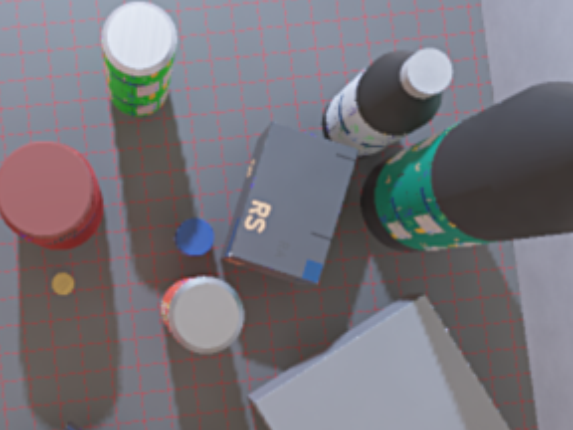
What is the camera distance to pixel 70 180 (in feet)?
1.675

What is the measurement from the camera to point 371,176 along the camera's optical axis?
0.668 metres

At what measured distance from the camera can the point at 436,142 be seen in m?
0.538

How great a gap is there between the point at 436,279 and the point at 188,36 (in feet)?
1.008

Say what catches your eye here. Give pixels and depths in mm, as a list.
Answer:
- cylinder (193, 237): 616 mm
- bottle (388, 100): 549 mm

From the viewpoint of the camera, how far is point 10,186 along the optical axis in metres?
0.502

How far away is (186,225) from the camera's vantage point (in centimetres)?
61.6

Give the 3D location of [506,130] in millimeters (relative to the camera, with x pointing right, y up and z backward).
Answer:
(120, 46, -444)

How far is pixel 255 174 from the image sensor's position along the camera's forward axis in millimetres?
591

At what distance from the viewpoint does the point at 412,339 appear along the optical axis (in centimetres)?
63.5

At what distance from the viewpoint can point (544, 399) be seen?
111.8 centimetres

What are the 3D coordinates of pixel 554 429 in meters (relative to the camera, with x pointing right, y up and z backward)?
(0.366, -0.300, -1.100)
